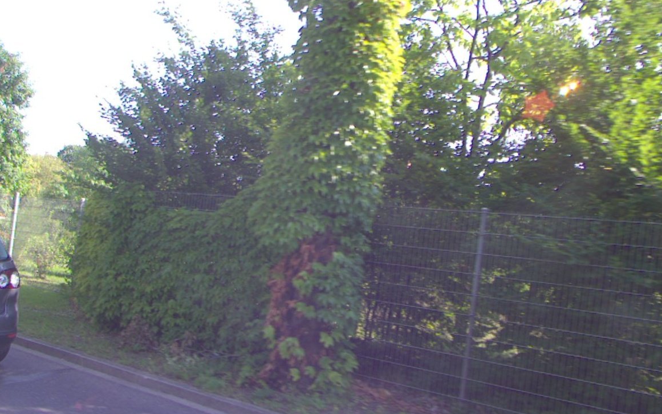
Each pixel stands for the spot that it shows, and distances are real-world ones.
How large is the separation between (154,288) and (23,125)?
1498 centimetres

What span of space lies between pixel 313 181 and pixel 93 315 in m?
4.71

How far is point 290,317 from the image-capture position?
5.68 m

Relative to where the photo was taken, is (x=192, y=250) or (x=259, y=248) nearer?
(x=259, y=248)

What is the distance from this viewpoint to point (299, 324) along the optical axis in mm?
5630

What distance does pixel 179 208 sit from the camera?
7.64 meters

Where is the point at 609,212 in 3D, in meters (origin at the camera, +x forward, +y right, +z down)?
(5.48, 2.62, 0.06)

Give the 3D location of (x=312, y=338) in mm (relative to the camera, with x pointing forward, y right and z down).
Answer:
(5626, -199, 1286)

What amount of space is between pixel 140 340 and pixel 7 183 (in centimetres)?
1613

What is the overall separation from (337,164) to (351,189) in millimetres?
294

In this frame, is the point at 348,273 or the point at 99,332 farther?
the point at 99,332

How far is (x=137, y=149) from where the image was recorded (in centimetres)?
845

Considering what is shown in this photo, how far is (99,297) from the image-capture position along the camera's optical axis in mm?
7957

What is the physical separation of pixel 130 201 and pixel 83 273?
261 cm

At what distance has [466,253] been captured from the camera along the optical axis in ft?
22.3

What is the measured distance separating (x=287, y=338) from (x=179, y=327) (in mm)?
3034

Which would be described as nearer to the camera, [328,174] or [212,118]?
[328,174]

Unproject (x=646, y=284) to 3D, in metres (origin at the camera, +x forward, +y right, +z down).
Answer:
(4.97, 2.71, 0.65)

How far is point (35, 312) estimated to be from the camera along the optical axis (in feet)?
16.7

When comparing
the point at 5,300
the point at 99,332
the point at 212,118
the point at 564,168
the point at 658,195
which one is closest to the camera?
the point at 5,300

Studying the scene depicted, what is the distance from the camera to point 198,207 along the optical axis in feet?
25.6

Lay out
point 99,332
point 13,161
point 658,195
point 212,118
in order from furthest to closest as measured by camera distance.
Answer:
point 13,161 → point 212,118 → point 99,332 → point 658,195

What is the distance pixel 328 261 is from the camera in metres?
5.80
